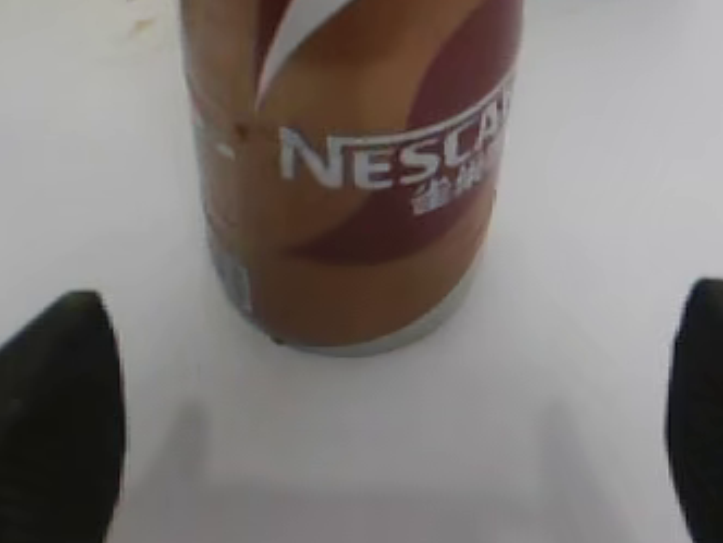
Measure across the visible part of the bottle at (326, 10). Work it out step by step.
Real span ~ 5.1 cm
Endpoints: (181, 10), (521, 10)
Span in the image = 521 - 181 = 340 px
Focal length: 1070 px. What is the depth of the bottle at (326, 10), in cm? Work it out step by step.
Depth = focal length * real span / span in the image = 1070 * 5.1 / 340 = 16.1 cm
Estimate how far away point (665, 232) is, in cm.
22.9
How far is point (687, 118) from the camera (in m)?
0.25
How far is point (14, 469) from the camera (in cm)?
9.0
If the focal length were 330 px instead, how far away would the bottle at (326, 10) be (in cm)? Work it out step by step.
Depth = focal length * real span / span in the image = 330 * 5.1 / 340 = 4.9 cm
